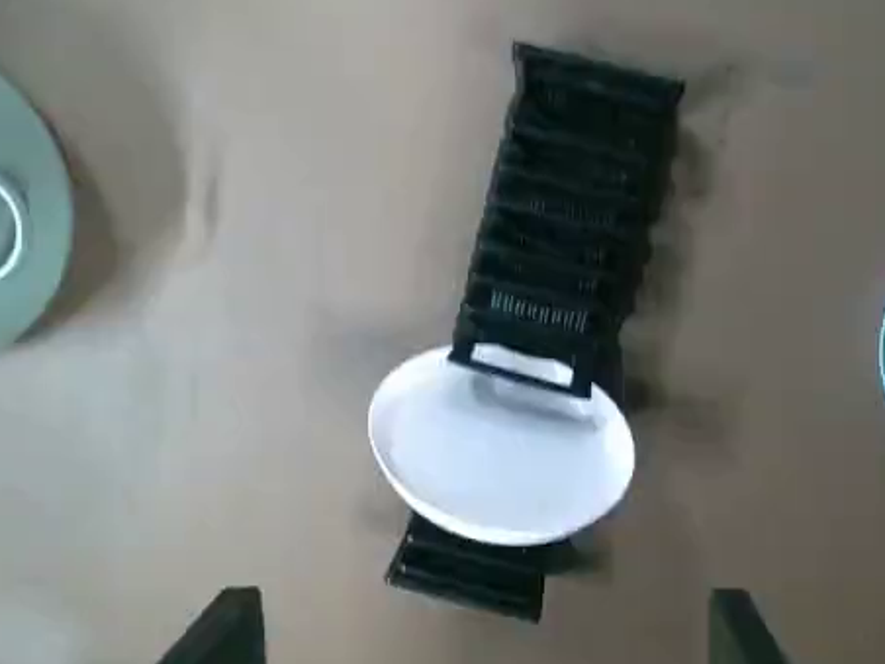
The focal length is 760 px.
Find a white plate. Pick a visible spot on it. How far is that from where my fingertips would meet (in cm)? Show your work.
Where the fingertips would meet: pixel (491, 596), depth: about 15.6 cm
White plate: pixel (502, 463), depth: about 53.0 cm
Forward = object depth - fingertip depth = 53.0 - 15.6 = 37.4 cm
Right of the fingertips: about -1.3 cm
Down from the fingertips: about 3.8 cm
Distance = sqrt(forward^2 + right^2 + down^2) = sqrt(37.4^2 + (-1.3)^2 + 3.8^2) = 37.6 cm
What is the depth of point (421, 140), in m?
0.593
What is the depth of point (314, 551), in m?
0.646
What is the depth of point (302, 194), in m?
0.604
